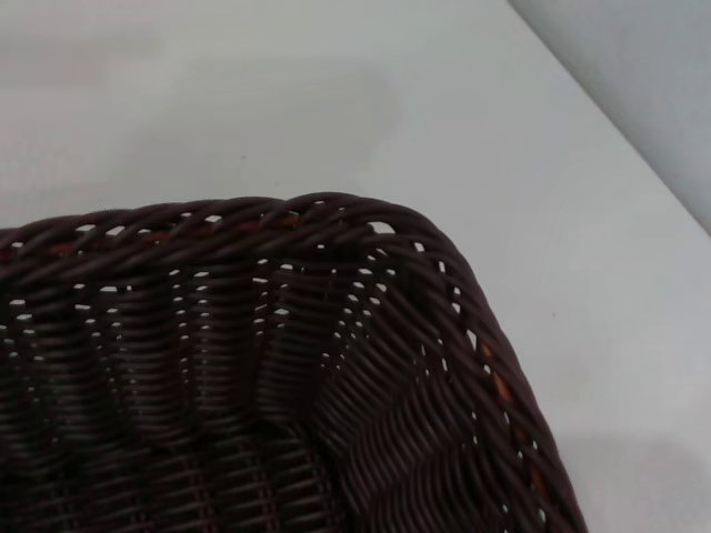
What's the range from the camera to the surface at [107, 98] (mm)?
I'd estimate 296 millimetres.
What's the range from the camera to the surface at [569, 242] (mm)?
I'd estimate 325 millimetres.
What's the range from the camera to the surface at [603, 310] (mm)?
I'd estimate 315 millimetres.
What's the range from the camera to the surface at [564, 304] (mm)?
I'd estimate 311 millimetres.
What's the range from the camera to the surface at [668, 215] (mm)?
I'd estimate 350 millimetres.
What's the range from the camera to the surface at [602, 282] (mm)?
I'd estimate 321 millimetres.
